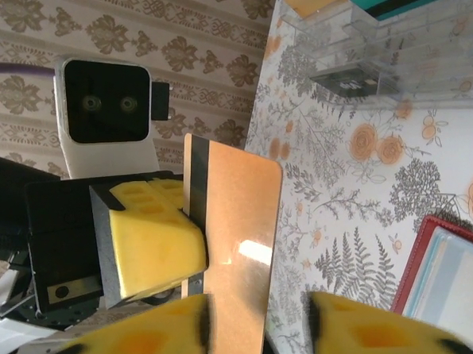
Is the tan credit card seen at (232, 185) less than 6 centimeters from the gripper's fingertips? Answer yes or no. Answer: yes
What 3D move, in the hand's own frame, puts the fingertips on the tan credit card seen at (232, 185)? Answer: 0.8 centimeters to the left; 3.2 centimeters up; 1.8 centimeters forward
